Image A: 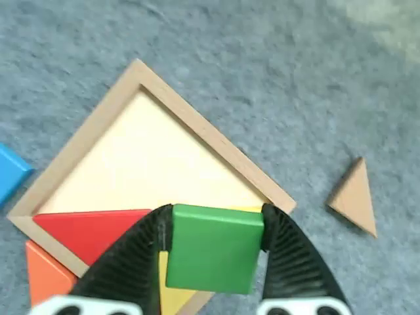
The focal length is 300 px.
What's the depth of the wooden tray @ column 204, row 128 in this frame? The camera is 6.6 inches from the wooden tray @ column 204, row 128.
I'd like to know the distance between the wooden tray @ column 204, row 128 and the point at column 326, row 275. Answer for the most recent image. That's roughly 4.1 inches.
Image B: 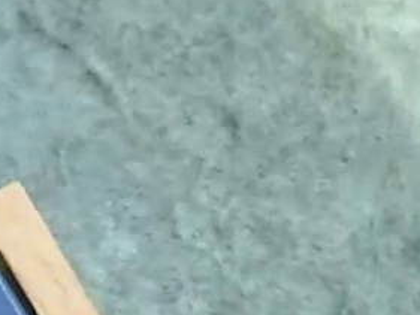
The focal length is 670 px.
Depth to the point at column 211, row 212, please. 5.6 inches or so.
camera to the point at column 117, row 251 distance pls It's roughly 5.3 inches from the lens.
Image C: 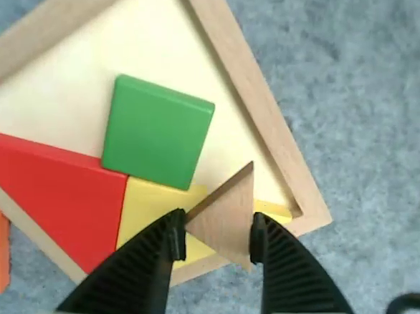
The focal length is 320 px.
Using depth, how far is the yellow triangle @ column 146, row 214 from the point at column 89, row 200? Around 0.9 inches.
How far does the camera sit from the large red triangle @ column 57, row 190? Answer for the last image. Looks like 5.1 inches.
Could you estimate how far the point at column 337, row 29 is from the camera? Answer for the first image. 6.8 inches, roughly.
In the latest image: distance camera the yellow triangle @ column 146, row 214 5.3 inches, roughly.
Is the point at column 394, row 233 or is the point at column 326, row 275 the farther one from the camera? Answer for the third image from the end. The point at column 394, row 233 is the more distant one.
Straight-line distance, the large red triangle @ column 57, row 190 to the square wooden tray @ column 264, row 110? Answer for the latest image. My estimate is 3.4 inches.
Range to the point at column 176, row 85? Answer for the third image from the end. Close to 6.8 inches.
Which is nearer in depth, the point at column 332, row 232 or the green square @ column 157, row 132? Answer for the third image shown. The green square @ column 157, row 132, by the look of it.
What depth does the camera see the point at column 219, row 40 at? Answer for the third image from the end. I'd say 6.7 inches.
